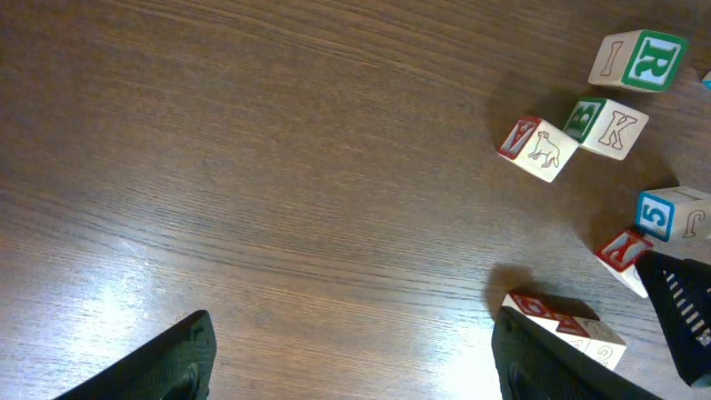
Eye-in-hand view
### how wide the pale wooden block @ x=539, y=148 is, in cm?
3.8

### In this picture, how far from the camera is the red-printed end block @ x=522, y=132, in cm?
23.2

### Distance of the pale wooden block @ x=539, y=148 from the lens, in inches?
8.7

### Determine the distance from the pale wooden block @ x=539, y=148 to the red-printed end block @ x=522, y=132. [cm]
1.6

